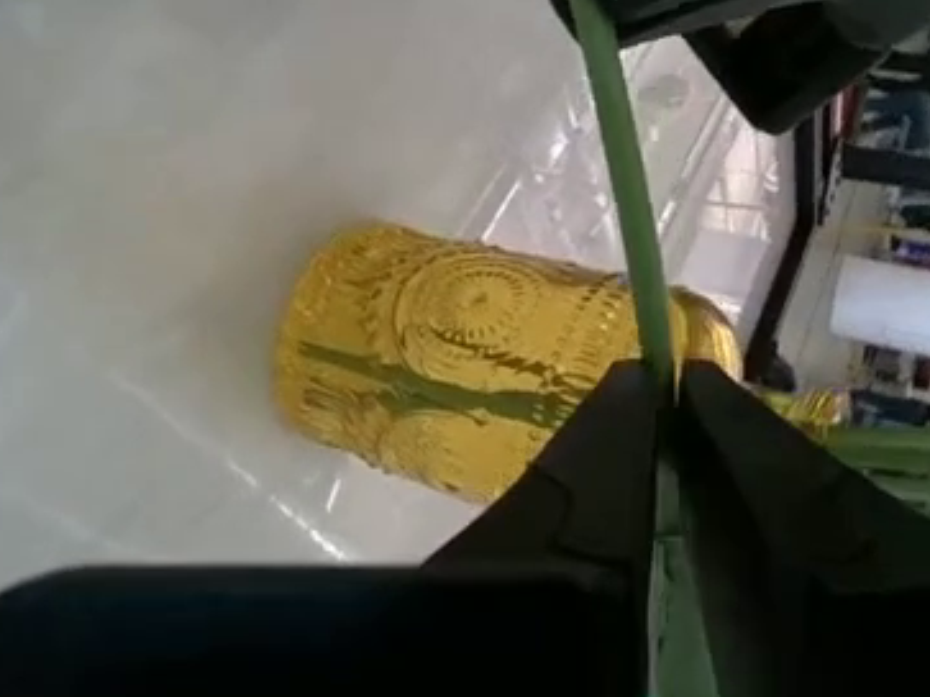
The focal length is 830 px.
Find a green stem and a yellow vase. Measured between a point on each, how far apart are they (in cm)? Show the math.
Green stem: at (636, 219), depth: about 10.2 cm
Yellow vase: at (454, 339), depth: about 19.0 cm
Gap across the image: about 4.3 cm
Depth gap = 19.0 - 10.2 = 8.8 cm
Distance = sqrt(gap across the image^2 + depth gap^2) = sqrt(4.3^2 + 8.8^2) = 9.8 cm
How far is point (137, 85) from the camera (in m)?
0.156
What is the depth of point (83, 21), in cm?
14.4
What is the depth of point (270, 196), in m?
0.192
